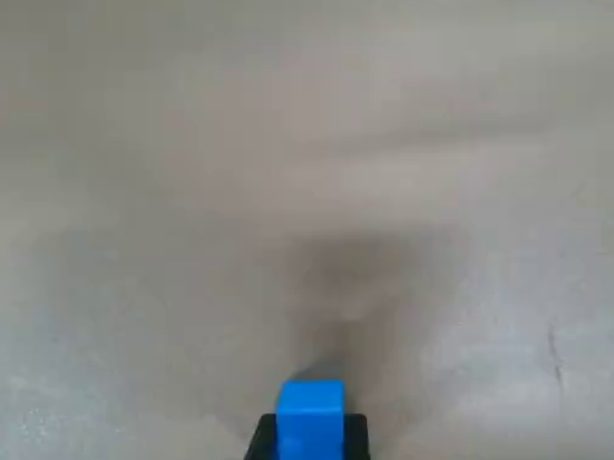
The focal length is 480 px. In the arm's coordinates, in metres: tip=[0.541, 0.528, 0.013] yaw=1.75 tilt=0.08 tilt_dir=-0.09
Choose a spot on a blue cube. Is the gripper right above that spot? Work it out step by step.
Blue cube: pixel (311, 443)
Where the gripper would land: (316, 434)
Error right in the image ≈ 0.000 m
Error up in the image ≈ 0.009 m
Image right, in the arm's axes = (cos(yaw), sin(yaw)) = (cos(1.75), sin(1.75)) = (-0.178, 0.984)
Image up, in the arm's axes = (-sin(yaw), cos(yaw)) = (-0.984, -0.178)
Move = error right * image right + error up * image up = 0.000 * (-0.178, 0.984) + 0.009 * (-0.984, -0.178) = (-0.009, -0.002) m
New position = tip + move = (0.541, 0.528) + (-0.009, -0.002) = (0.532, 0.526) m
Distance to move = sqrt((-0.009)^2 + (-0.002)^2) = 0.009 m
Lined up (within 0.02 m)? 0.009 < 0.02, so yes
